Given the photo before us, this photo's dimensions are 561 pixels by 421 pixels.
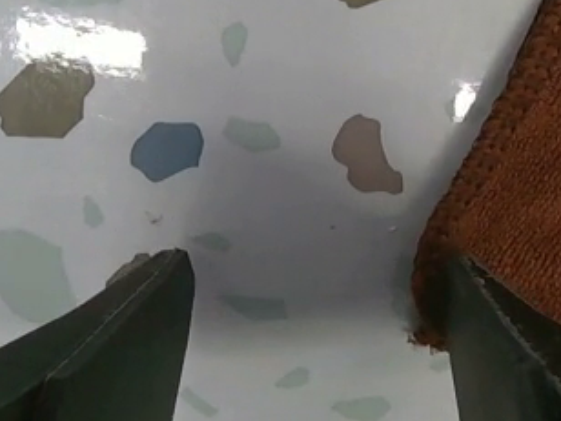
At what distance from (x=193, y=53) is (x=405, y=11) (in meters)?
0.042

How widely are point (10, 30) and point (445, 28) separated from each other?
0.274 ft

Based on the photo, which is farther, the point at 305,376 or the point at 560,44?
the point at 305,376

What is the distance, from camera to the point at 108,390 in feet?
0.332

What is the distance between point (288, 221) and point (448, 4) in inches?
2.21

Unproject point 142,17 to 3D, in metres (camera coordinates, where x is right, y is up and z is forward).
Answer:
(-0.026, 0.037, 0.136)

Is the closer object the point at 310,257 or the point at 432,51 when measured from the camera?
the point at 432,51

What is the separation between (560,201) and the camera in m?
0.143

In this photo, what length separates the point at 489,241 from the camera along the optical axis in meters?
0.148

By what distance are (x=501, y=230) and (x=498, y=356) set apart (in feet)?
0.180

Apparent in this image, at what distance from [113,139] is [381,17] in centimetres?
5.9

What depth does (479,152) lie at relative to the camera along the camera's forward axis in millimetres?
141

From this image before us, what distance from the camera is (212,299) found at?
16.3 cm

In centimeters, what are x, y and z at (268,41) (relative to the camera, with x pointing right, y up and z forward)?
(-0.2, 3.3, 13.7)

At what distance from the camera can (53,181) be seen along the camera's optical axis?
15.2cm

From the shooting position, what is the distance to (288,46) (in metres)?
0.137

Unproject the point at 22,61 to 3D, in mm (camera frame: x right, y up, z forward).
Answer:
(-50, 29, 141)

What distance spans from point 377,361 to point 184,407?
0.047 metres

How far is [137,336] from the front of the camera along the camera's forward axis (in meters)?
0.114

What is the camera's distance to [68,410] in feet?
0.287
